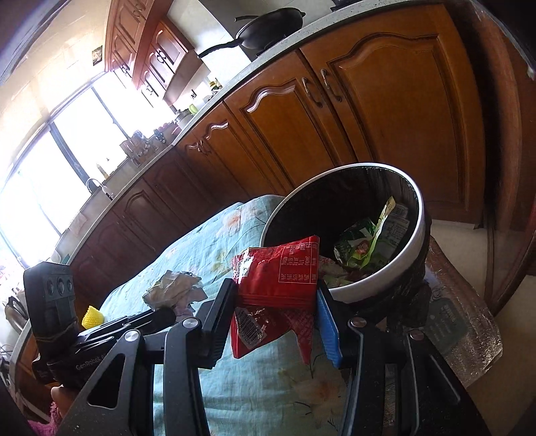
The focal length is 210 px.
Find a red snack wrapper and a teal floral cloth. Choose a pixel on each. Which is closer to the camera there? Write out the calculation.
Red snack wrapper: pixel (280, 276), depth ≈ 10.8 cm
Teal floral cloth: pixel (267, 392), depth ≈ 13.8 cm
Compare the depths: 10.8 < 13.8
Closer: red snack wrapper
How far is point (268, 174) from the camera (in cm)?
103.7
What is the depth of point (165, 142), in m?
1.683
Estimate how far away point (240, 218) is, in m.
0.401
